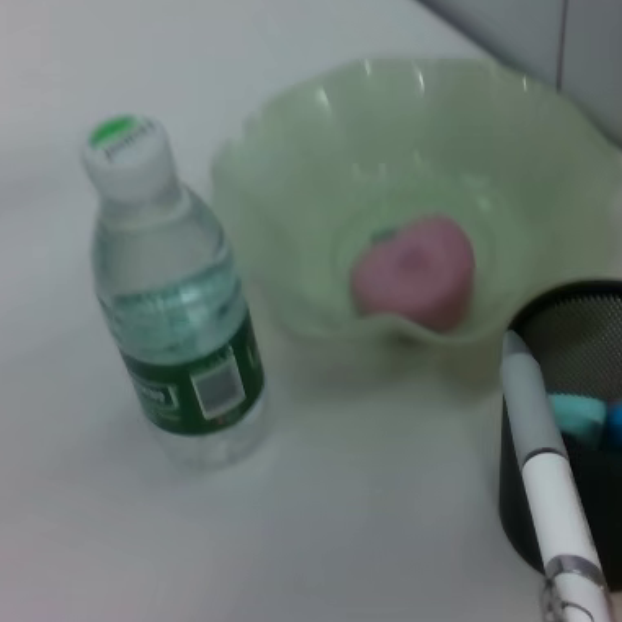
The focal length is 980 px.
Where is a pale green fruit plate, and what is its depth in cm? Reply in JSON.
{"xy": [376, 144], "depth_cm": 59.8}
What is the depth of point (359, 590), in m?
0.42
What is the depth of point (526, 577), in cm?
42.2
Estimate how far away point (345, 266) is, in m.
0.55
